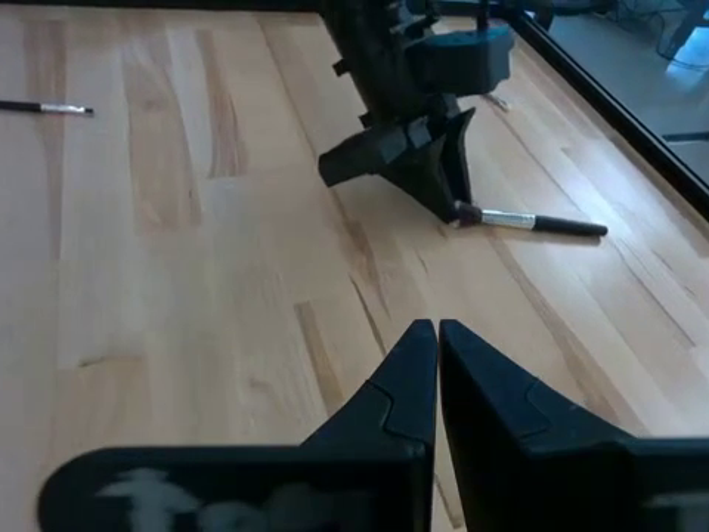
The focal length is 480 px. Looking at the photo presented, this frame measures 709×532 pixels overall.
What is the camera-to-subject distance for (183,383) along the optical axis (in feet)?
0.904

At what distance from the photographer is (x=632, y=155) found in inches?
19.27

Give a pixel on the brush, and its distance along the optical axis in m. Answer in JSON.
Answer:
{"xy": [535, 222], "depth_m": 0.392}

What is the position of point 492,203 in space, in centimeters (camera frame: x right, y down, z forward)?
(12.0, -5.5, 40.9)

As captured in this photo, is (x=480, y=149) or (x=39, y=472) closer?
(x=39, y=472)

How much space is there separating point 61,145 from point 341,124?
0.732ft

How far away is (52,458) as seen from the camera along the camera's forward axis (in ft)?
0.801

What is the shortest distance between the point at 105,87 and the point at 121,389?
0.951 feet

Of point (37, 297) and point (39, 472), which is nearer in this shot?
point (39, 472)

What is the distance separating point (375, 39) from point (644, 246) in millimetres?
287

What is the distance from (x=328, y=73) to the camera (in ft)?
1.653

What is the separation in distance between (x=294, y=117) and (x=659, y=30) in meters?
3.502

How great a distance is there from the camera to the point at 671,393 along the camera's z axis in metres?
0.308

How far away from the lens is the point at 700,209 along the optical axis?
0.440 metres

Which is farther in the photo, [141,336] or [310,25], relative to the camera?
[310,25]

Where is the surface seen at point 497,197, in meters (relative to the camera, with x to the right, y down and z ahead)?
(0.125, -0.060, 0.414)

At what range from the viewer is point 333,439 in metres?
0.059

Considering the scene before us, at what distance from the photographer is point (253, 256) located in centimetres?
33.9
